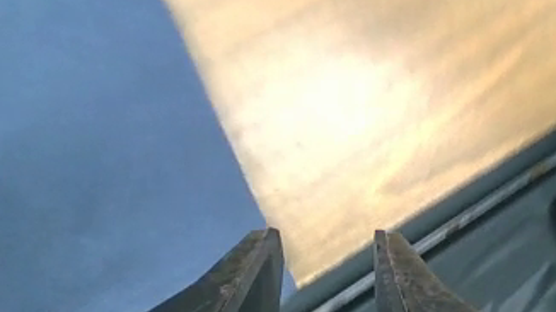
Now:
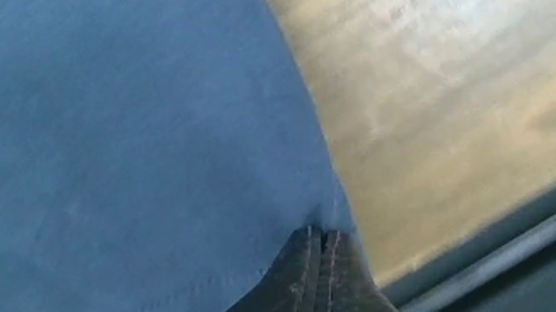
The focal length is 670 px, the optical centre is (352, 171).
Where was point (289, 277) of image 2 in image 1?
on the gripper
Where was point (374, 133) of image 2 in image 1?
[282, 193]
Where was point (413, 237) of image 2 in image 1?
[305, 263]
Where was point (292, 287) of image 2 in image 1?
on the gripper
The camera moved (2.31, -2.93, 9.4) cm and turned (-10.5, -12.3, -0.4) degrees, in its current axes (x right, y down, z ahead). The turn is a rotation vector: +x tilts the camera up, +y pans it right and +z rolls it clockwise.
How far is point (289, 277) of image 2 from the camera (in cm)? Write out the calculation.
In image 1: it moves with the camera, so can't triangulate
Depth ~ 11.0 cm
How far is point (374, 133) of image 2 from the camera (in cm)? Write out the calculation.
In image 1: (282, 193)
Lens distortion: small
Corrected for the turn = (282, 193) rotated by (10.5, 12.3, 0.4) degrees = (427, 69)
Disparity in y = 69 - 133 = -64 px
Pixels from centre = 69 - 171 = -102 px
Depth = (focal length * move down - pixels from centre * move ahead) / disparity = (670 * (-2.93) - (-102) * 9.4) / (-64) = (-1963.1 - (-958.8)) / (-64) = -1004.3 / (-64) = 15.7 cm
